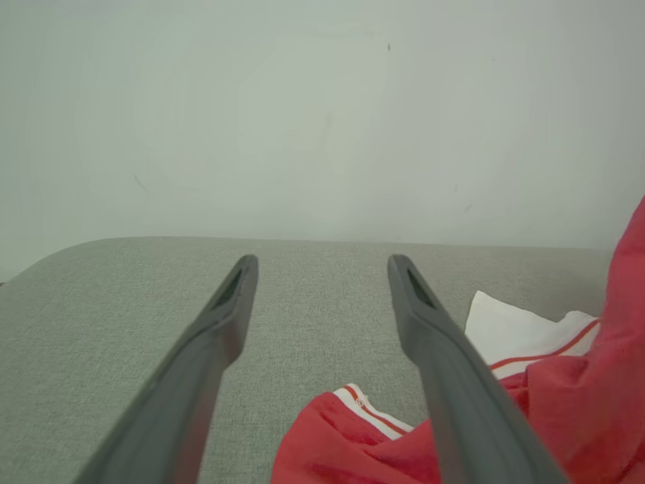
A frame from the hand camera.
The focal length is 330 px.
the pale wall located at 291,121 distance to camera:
507 mm.
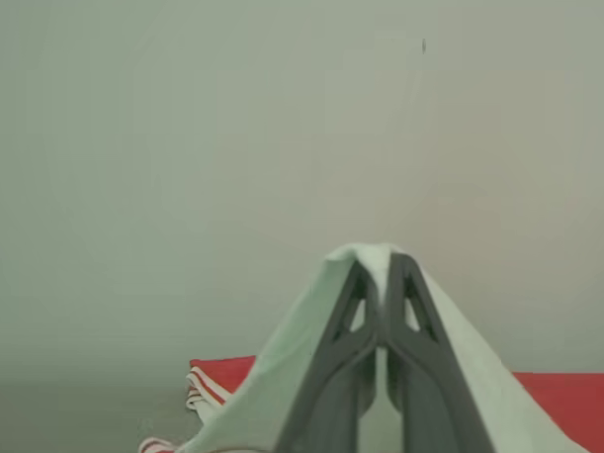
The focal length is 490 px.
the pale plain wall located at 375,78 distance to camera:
402 mm.
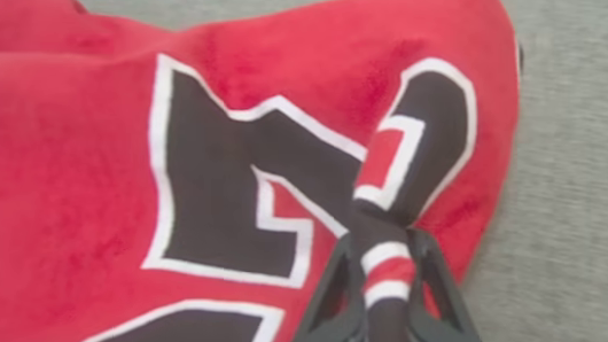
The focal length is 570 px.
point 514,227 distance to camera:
123 mm.
